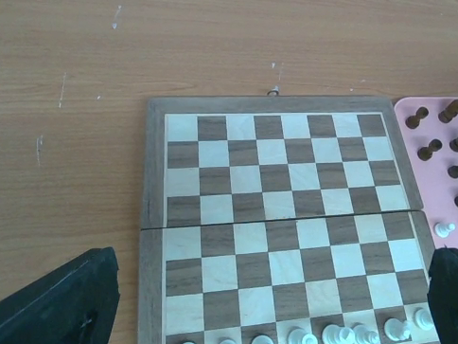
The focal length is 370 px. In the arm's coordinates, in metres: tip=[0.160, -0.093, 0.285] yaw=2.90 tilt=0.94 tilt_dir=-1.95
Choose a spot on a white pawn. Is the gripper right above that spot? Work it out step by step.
White pawn: at (337, 337)
Going straight down, the gripper lands at: (219, 317)
Error right in the image ≈ 0.102 m
Error up in the image ≈ -0.015 m
Image right, in the arm's axes = (cos(yaw), sin(yaw)) = (cos(2.90), sin(2.90)) = (-0.971, 0.239)
Image up, in the arm's axes = (-sin(yaw), cos(yaw)) = (-0.239, -0.971)
Move = error right * image right + error up * image up = 0.102 * (-0.971, 0.239) + (-0.015) * (-0.239, -0.971) = (-0.095, 0.039) m
Goal = tip + move = (0.160, -0.093) + (-0.095, 0.039) = (0.065, -0.054) m
Length of the move = sqrt((-0.095)^2 + 0.039^2) = 0.103 m
Lined up (within 0.02 m)? 0.103 >= 0.02, so no
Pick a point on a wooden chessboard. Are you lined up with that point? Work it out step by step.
Wooden chessboard: at (268, 238)
Going straight down, the gripper lands at: (219, 317)
Error right in the image ≈ 0.041 m
Error up in the image ≈ 0.069 m
Image right, in the arm's axes = (cos(yaw), sin(yaw)) = (cos(2.90), sin(2.90)) = (-0.971, 0.239)
Image up, in the arm's axes = (-sin(yaw), cos(yaw)) = (-0.239, -0.971)
Move = error right * image right + error up * image up = 0.041 * (-0.971, 0.239) + 0.069 * (-0.239, -0.971) = (-0.056, -0.057) m
Goal = tip + move = (0.160, -0.093) + (-0.056, -0.057) = (0.104, -0.150) m
Length of the move = sqrt((-0.056)^2 + (-0.057)^2) = 0.080 m
Lined up (within 0.02 m)? 0.080 >= 0.02, so no
